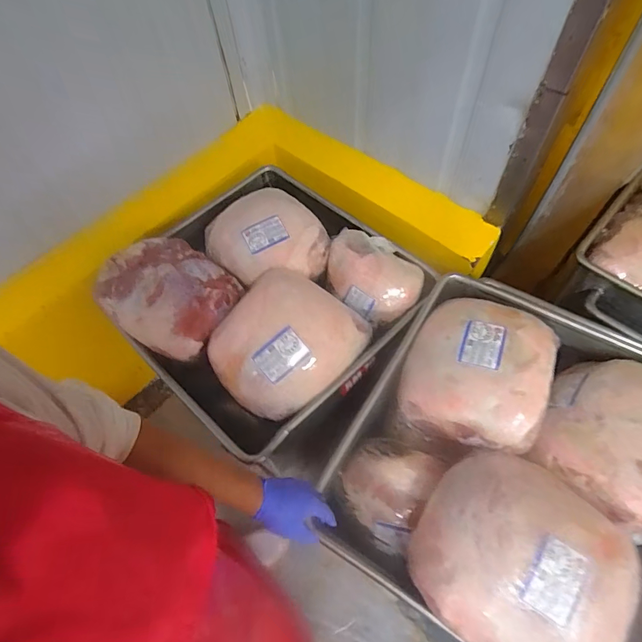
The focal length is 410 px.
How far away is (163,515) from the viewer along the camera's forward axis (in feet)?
0.647

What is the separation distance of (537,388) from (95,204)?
112.2 centimetres

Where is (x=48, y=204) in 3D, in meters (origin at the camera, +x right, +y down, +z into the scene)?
(-0.686, -0.292, 1.025)

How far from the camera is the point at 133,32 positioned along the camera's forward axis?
0.847 metres

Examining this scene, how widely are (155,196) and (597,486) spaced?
118.1 centimetres

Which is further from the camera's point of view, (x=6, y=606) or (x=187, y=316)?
(x=187, y=316)

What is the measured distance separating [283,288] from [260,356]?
0.148m

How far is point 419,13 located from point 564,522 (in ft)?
4.003

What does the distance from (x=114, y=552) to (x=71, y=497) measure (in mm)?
29

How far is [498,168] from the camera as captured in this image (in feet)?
3.111

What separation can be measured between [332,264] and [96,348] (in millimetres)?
645

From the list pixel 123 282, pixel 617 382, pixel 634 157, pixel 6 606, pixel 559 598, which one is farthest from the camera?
pixel 634 157

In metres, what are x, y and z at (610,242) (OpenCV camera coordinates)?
(0.729, -0.197, 1.027)

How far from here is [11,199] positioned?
38.93 inches

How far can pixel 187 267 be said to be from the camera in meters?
0.957

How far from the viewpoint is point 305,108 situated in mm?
1589

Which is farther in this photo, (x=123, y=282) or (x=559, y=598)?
(x=123, y=282)

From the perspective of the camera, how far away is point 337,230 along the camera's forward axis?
3.604ft

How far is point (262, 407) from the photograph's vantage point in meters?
0.873

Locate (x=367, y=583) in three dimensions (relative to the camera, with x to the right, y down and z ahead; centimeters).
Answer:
(13.9, 78.6, 122.2)

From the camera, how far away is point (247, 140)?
1251mm

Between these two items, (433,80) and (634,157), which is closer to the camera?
(634,157)

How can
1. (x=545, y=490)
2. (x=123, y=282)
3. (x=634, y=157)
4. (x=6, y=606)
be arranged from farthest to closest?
(x=634, y=157) → (x=123, y=282) → (x=545, y=490) → (x=6, y=606)
